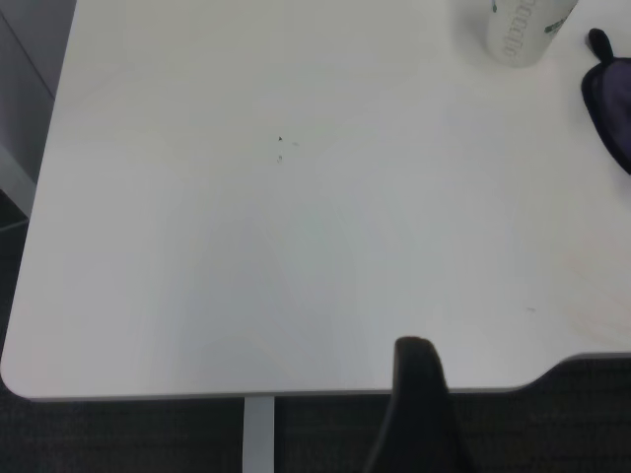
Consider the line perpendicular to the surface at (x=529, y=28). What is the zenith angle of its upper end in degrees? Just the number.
87
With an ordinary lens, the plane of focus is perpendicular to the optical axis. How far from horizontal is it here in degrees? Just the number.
26
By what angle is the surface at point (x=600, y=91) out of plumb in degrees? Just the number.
78
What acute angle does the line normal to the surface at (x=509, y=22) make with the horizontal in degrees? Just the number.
0
